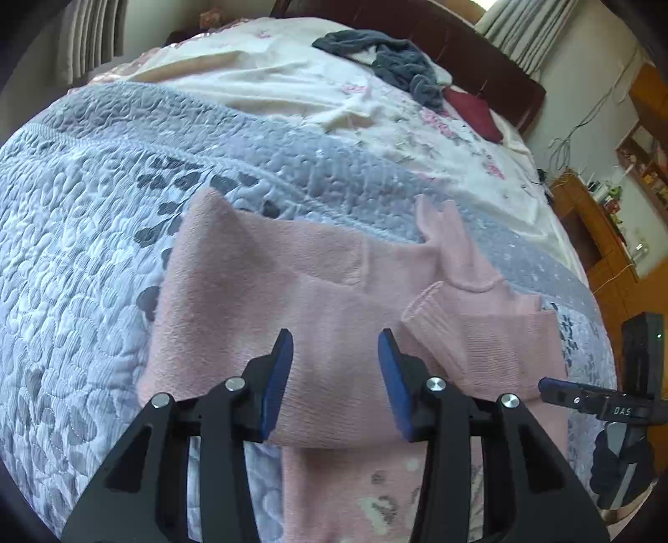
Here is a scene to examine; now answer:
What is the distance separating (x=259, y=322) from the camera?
0.158 meters

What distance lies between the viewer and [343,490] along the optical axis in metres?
0.129

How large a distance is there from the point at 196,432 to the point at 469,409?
89 millimetres

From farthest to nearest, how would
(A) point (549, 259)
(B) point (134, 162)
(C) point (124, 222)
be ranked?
(A) point (549, 259) → (B) point (134, 162) → (C) point (124, 222)

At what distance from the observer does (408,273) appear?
11.08 inches

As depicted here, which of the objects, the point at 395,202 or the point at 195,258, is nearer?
the point at 195,258

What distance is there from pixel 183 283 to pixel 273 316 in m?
0.064

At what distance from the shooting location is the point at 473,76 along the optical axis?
1056 millimetres

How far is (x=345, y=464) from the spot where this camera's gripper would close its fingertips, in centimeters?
9.8

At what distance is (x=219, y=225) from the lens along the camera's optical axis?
0.512 ft

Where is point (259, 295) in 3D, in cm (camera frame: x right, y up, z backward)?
(-5.1, -1.4, -16.8)

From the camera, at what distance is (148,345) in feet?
0.437

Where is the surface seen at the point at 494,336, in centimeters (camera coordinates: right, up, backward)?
(21.0, -8.2, -28.6)

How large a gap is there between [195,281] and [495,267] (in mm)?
448

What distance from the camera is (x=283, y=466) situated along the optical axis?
0.406 feet

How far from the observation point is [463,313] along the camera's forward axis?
291mm

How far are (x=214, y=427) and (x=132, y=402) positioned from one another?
0.368 feet

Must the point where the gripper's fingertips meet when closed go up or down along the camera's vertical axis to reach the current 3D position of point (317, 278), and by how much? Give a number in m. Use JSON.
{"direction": "up", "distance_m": 0.032}

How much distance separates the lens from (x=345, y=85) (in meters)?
0.537

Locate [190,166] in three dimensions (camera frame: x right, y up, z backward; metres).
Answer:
(-0.150, 0.111, -0.217)

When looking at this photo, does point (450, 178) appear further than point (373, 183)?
Yes

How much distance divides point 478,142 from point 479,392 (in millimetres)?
865

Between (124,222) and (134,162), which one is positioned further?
(134,162)

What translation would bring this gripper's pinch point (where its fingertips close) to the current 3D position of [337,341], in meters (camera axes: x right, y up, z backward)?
(0.002, -0.013, -0.050)

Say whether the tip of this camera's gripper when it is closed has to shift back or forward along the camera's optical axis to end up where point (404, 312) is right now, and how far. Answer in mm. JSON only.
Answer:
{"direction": "forward", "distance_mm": 96}

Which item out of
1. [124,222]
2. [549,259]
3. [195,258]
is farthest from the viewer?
[549,259]

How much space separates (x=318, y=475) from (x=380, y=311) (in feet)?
0.464
